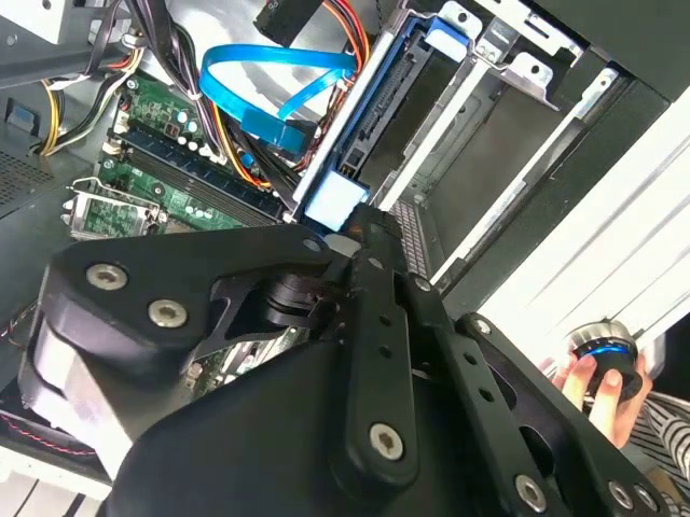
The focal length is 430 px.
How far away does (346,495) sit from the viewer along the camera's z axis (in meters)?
0.06

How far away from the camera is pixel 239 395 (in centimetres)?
6.8

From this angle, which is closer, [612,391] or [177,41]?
[177,41]

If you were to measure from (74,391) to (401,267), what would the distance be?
92 mm

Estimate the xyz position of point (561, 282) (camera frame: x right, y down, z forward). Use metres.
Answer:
(0.207, 0.025, 0.403)

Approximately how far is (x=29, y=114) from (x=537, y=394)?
413 millimetres

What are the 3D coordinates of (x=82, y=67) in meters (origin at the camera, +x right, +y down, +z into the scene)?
(-0.153, -0.111, 0.249)

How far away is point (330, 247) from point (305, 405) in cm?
5.8

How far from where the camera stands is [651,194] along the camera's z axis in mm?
354

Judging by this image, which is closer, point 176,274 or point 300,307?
point 176,274

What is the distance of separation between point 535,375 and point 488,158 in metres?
0.19

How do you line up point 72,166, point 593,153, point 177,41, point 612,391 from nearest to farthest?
point 593,153 → point 177,41 → point 72,166 → point 612,391

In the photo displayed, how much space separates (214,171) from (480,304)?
0.743 ft

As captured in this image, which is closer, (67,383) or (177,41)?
(67,383)

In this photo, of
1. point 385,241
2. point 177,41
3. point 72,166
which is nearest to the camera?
point 385,241

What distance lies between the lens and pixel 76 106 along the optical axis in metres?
0.34

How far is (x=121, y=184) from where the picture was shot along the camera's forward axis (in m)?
0.35

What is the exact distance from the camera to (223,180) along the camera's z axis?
13.10 inches

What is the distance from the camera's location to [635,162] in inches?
13.46

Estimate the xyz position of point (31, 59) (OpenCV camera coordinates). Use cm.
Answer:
(-15.7, -9.9, 21.3)

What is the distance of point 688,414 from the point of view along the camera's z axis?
2.084ft

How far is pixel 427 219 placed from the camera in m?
0.33

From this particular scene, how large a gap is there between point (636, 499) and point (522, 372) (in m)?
0.03
